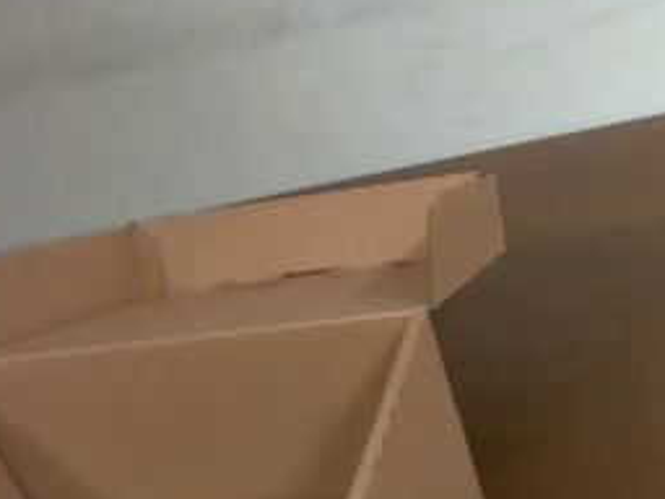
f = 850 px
Give me the depth of the spot at pixel column 359, row 380. Reply in plain English.
Answer:
The depth is 29.9 cm.
Looking at this photo, is the spot at pixel column 476, row 94 or the spot at pixel column 185, row 344 farther from where the picture was taken? Reply in plain English.
Answer:
Farther: the spot at pixel column 476, row 94
Which lies at the greater depth: the spot at pixel column 377, row 305 or the spot at pixel column 661, row 123? Reply in plain English.
Answer:
Probably the spot at pixel column 661, row 123.
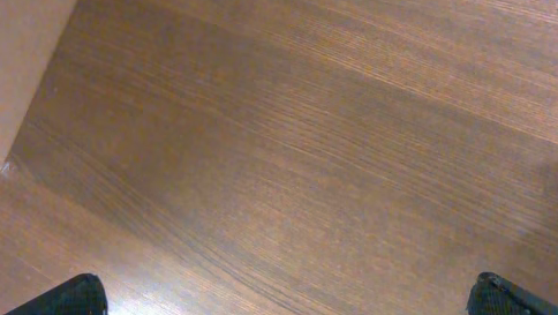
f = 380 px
Give me the depth of the spot at pixel column 151, row 275. Reply in plain English.
Answer:
The depth is 44.5 cm.
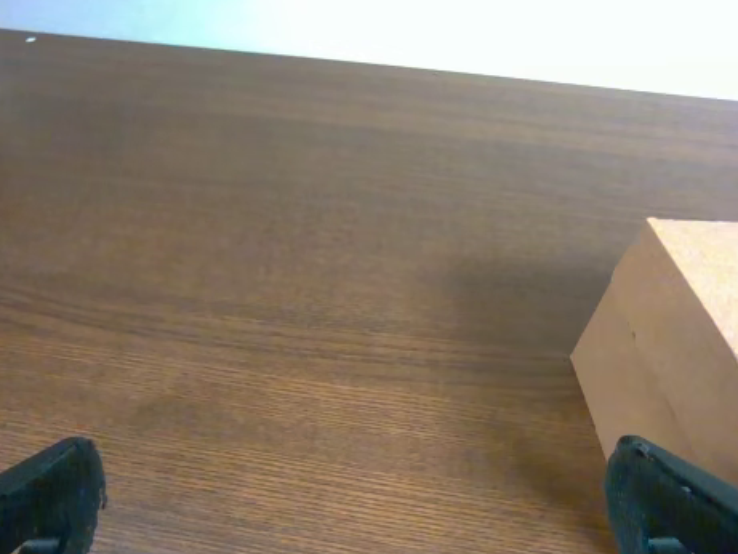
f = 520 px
Give me the depth of the spot at pixel column 618, row 189. Reply in plain English.
Answer:
The depth is 41.8 cm.
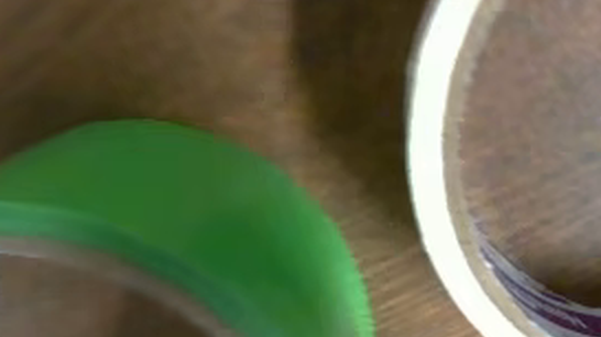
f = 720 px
Give me the depth of the spot at pixel column 412, row 12. Reply in plain English.
Answer:
The depth is 12.5 cm.
